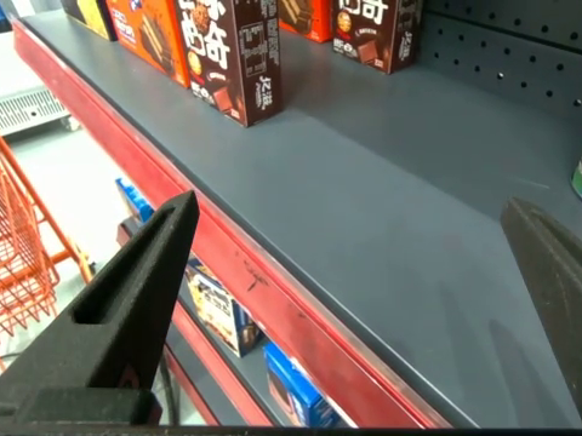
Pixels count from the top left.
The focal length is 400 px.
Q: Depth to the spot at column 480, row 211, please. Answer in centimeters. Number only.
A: 28.1
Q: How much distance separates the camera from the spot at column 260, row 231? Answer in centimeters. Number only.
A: 27.9
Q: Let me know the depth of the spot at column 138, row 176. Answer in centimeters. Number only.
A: 39.7
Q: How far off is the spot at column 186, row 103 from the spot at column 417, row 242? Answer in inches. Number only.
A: 10.3
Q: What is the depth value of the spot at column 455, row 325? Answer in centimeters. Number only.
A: 22.1
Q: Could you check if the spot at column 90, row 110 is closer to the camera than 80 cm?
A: yes
